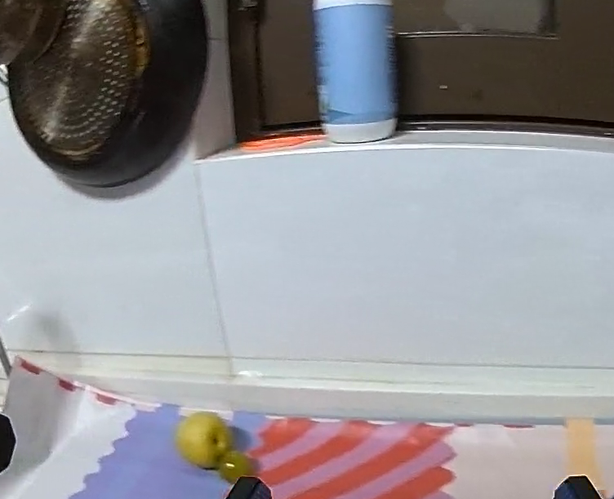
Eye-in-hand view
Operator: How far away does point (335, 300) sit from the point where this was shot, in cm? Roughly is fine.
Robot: 42
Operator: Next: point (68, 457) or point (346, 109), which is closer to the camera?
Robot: point (346, 109)
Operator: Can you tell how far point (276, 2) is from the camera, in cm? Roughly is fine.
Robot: 43
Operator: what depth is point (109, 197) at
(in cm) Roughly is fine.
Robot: 45
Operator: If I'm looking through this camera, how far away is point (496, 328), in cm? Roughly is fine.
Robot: 39
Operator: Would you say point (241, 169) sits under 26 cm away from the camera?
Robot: No.
